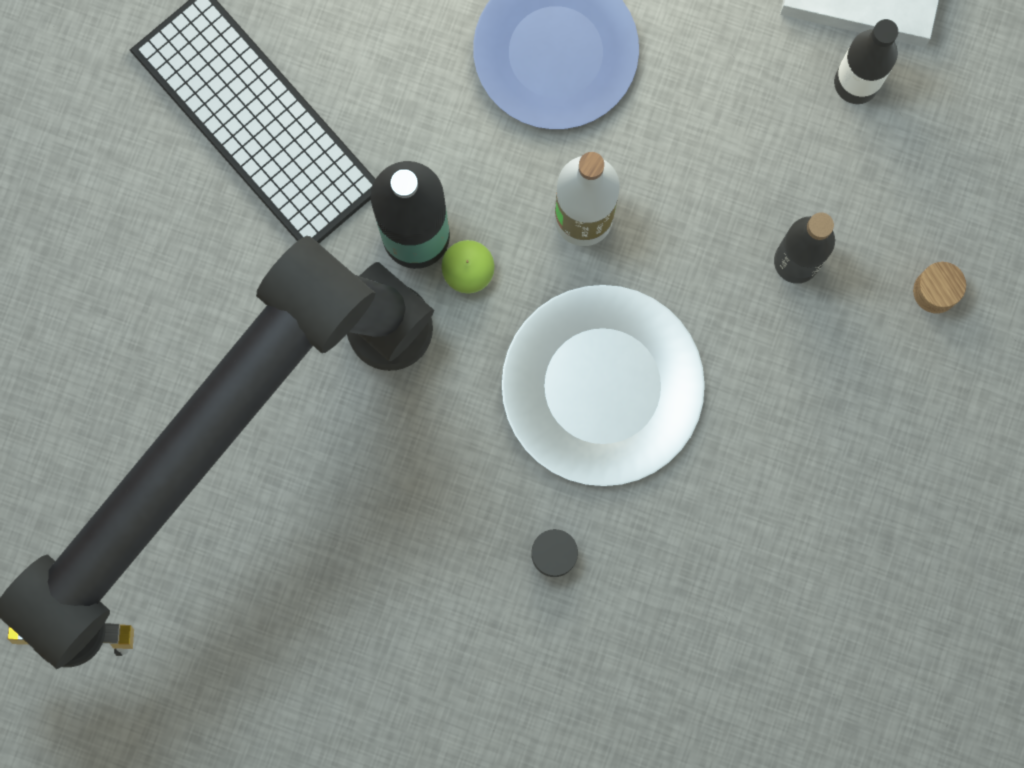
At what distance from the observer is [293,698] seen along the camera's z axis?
2796 millimetres

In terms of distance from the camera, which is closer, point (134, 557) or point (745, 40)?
point (134, 557)

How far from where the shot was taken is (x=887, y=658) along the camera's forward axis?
280.1 cm

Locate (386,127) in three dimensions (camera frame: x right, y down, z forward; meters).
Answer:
(-0.164, -0.335, 2.893)

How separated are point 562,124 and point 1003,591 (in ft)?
2.700

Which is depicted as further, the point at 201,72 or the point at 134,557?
the point at 201,72

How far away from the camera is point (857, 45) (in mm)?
2745

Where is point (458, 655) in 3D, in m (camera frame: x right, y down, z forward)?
(-0.068, 0.344, 2.802)

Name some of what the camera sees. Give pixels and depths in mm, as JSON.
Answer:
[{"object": "plate", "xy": [556, 58], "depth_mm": 2900}, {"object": "bottle", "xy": [867, 63], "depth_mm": 2741}]

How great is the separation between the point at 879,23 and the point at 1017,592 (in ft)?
2.433

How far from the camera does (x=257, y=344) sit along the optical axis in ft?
7.487

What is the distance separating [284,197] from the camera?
9.394 feet

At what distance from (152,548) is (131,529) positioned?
0.499 m

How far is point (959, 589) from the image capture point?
9.227ft

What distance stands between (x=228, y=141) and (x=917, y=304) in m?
0.918

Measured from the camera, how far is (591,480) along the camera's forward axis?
281.7cm

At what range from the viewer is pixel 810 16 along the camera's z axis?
113.75 inches
